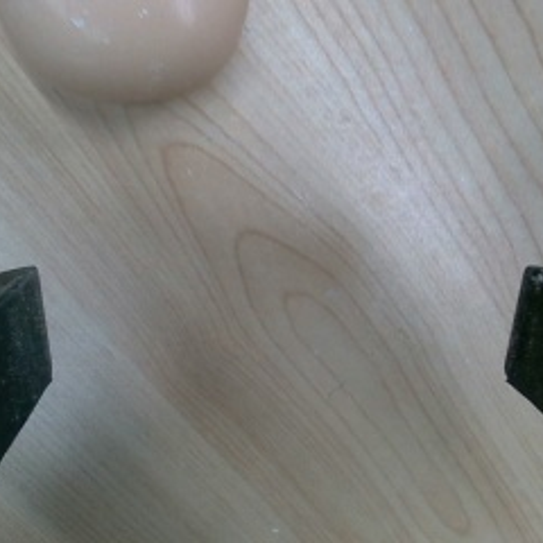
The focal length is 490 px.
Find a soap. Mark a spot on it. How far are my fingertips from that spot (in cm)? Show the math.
Where the fingertips would meet: pixel (289, 299), depth ≈ 11.2 cm
Soap: pixel (123, 44), depth ≈ 10.2 cm
Forward = object depth − fingertip depth = 10.2 − 11.2 = -1.0 cm
Right of the fingertips ≈ -3.5 cm
Down from the fingertips ≈ -5.4 cm
Distance = √(forward² + right² + down²) = √((-1.0)² + (-3.5)² + (-5.4)²) = 6.5 cm
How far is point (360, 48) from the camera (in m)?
0.123
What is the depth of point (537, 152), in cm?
13.1
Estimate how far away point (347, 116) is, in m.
0.127
